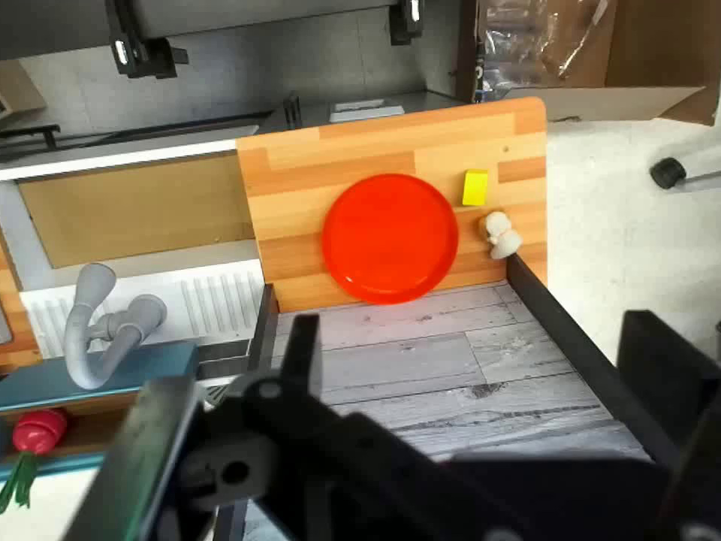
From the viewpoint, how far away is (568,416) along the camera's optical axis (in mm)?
526

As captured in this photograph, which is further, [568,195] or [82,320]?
[568,195]

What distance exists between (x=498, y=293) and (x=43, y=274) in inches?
26.44

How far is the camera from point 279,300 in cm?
78.0

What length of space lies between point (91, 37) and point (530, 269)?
592 mm

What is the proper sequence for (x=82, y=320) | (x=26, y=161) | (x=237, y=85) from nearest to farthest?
(x=82, y=320) < (x=26, y=161) < (x=237, y=85)

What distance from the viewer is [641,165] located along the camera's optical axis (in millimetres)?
1250

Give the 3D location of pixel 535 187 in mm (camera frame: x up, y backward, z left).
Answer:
(110, -723, -232)

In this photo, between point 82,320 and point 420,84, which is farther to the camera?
point 420,84

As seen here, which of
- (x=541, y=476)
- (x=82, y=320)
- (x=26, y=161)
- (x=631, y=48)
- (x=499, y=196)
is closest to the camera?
(x=541, y=476)

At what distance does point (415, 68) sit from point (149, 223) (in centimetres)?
71.5

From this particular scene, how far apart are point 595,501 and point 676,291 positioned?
150.5 centimetres

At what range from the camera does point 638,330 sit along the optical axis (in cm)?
14.9

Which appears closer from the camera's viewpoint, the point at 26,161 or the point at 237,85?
the point at 26,161

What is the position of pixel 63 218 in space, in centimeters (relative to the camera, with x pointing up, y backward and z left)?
(7.8, -83.6, 44.0)

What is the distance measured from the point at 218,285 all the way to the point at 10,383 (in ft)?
1.007

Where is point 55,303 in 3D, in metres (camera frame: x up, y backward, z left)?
(-0.048, -0.801, 0.434)

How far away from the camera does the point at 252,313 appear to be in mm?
809

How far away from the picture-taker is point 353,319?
75.4 centimetres

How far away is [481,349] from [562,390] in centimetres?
11.3

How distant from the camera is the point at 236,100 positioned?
1264mm

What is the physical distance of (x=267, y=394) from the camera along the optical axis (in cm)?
11.2

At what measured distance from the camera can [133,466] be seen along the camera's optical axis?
0.092m
